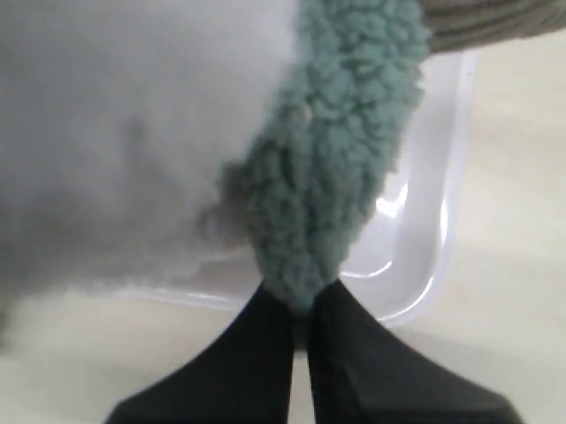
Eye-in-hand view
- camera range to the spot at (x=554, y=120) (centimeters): 19.2
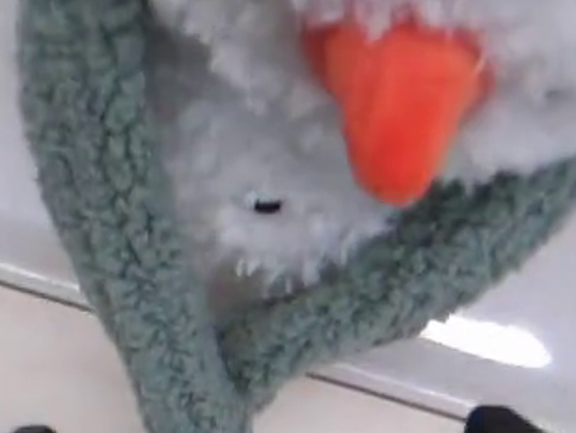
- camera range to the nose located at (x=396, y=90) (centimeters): 14.2
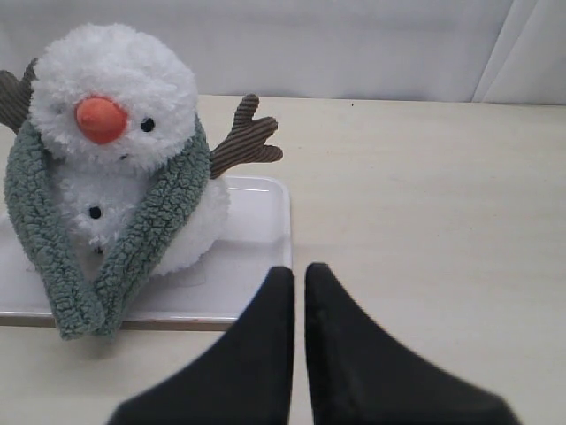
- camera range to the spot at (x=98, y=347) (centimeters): 30.6
